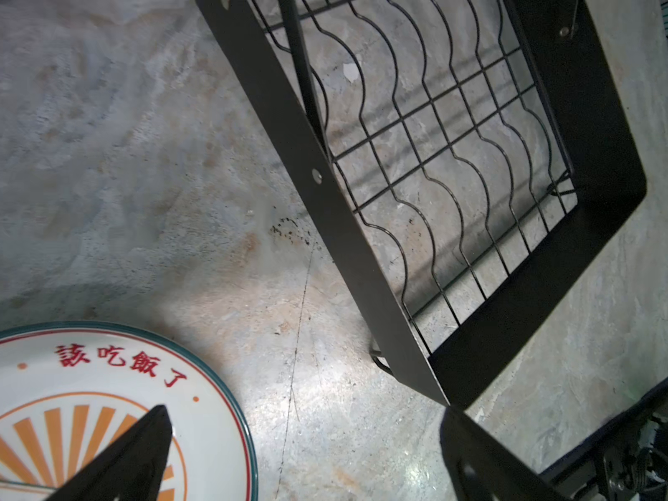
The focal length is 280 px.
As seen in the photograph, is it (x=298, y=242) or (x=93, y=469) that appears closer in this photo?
(x=93, y=469)

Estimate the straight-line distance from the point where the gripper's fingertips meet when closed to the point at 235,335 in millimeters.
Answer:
109

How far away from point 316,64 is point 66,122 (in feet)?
0.552

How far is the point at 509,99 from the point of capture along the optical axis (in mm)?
299

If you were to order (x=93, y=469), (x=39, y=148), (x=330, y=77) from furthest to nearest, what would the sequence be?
1. (x=330, y=77)
2. (x=39, y=148)
3. (x=93, y=469)

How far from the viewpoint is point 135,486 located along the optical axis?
70 millimetres

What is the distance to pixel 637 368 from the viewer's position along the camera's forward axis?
0.399 m

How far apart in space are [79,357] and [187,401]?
64 millimetres

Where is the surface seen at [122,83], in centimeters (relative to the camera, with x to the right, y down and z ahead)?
(-13.2, -9.7, 16.3)

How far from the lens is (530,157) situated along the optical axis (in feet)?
1.023

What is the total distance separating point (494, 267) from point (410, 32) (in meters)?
0.213

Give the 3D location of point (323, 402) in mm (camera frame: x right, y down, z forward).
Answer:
(-9, 108, 210)

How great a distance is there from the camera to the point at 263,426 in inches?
7.52

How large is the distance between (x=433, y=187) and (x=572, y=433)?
310 mm

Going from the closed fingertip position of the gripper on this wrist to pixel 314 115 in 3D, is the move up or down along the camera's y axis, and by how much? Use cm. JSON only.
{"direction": "up", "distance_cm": 11.5}

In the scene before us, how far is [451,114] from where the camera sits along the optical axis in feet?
0.870

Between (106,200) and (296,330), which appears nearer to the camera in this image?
(106,200)

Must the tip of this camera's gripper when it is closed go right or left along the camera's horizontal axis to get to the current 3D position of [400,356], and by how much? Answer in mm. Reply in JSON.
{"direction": "right", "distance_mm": 51}

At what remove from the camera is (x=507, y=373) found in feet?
0.977

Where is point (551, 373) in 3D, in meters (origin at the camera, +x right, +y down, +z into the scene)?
(0.233, 0.124, 0.327)

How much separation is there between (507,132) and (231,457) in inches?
13.98

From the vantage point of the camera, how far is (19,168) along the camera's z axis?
139 millimetres

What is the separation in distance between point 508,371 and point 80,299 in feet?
1.194

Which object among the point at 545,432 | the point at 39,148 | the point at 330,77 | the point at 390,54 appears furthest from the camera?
the point at 545,432

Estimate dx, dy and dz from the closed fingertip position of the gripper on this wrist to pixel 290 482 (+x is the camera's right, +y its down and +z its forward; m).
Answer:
(-0.022, 0.105, 0.104)

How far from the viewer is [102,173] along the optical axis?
156mm

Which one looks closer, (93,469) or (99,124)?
(93,469)
